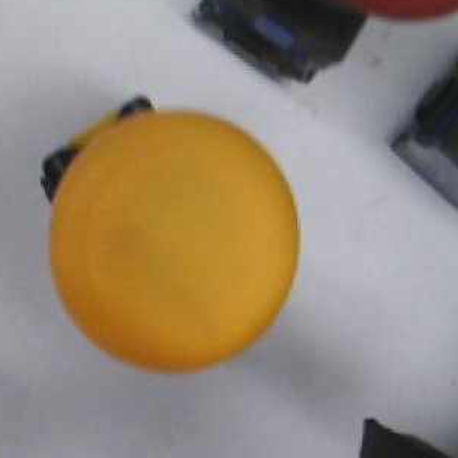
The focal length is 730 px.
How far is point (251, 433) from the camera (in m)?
0.200
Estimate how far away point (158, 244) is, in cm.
10.9
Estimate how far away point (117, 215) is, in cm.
10.8
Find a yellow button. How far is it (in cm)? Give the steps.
Location: (174, 218)
Edge pixels: (174, 113), (174, 370)
Apparent size = 370 - 113 = 257 px
True size ~ 3.9 cm
Distance = focal length * true size / apparent size = 730 * 3.9 / 257 = 11.1 cm
